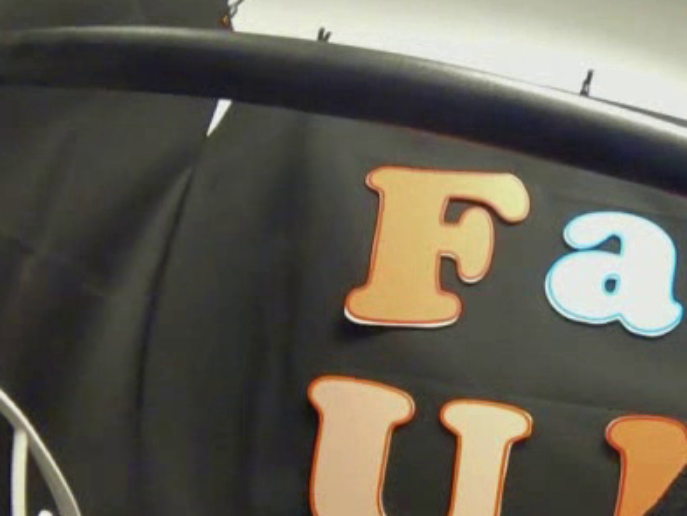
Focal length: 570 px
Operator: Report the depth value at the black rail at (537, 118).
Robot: About 116 mm.
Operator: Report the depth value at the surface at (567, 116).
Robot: About 114 mm.
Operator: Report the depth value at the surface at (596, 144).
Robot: About 113 mm.
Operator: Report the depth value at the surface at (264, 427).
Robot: About 769 mm.
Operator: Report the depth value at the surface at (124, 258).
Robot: About 868 mm.
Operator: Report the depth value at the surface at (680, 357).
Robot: About 699 mm.
